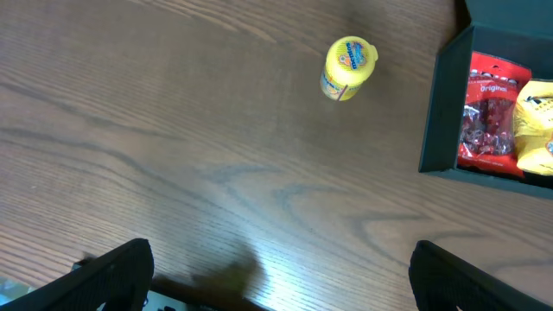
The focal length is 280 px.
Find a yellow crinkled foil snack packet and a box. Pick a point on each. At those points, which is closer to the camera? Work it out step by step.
Yellow crinkled foil snack packet: at (532, 119), depth ≈ 36.5 cm
Box: at (507, 33), depth ≈ 33.0 cm
Depths: 33.0 < 36.5
Closer: box
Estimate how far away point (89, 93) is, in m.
0.419
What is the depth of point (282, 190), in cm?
39.8
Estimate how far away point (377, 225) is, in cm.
39.0
